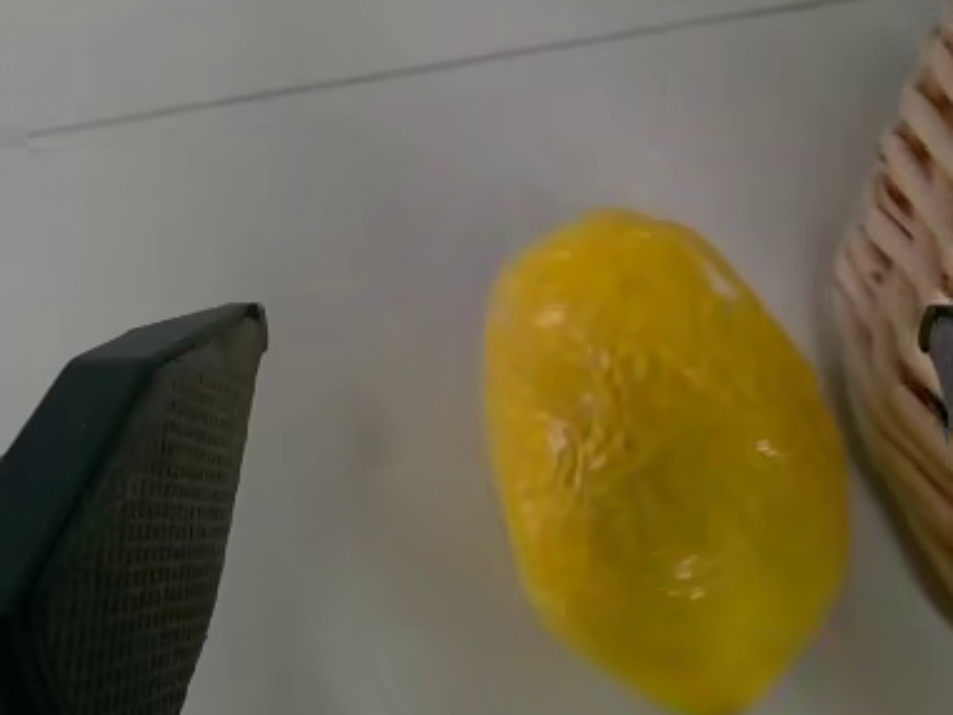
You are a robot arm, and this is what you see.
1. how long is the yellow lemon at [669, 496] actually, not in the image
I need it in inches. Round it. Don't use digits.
three inches
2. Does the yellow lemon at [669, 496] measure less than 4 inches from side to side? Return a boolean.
true
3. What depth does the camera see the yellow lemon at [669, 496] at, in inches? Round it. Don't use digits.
five inches
